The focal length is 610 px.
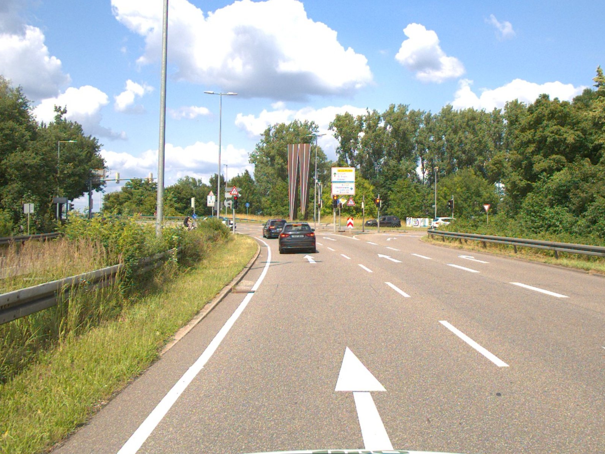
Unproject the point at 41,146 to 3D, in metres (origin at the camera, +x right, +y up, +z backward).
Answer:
(-19.30, 5.64, -45.96)

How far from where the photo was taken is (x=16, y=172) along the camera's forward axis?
42019 millimetres

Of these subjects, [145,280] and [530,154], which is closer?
[145,280]

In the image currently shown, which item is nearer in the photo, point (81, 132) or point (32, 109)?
point (32, 109)

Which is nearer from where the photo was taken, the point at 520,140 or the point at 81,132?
the point at 520,140

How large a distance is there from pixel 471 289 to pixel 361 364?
301 inches

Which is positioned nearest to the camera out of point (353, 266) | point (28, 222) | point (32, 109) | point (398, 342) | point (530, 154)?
point (398, 342)

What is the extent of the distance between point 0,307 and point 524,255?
22.1 metres

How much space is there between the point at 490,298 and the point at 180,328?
6441 millimetres

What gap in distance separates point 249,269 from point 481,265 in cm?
812

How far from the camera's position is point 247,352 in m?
7.21

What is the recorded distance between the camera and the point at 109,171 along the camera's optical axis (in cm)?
7637

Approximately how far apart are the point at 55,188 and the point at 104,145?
827 inches

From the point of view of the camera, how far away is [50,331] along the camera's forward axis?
23.4 ft

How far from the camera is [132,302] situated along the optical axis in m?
10.2

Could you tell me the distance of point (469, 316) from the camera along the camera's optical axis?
32.1 ft

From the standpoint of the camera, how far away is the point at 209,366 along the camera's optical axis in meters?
6.73

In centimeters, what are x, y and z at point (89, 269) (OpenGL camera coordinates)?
(-284, -55, -828)

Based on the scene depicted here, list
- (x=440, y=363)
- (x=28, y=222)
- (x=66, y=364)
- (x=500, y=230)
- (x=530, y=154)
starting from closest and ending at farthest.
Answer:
(x=66, y=364) → (x=440, y=363) → (x=500, y=230) → (x=28, y=222) → (x=530, y=154)

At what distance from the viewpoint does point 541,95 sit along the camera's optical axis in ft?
171

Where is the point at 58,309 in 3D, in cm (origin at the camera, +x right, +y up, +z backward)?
(-293, -94, -747)

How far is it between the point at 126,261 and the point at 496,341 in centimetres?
600

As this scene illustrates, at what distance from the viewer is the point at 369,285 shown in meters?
14.6
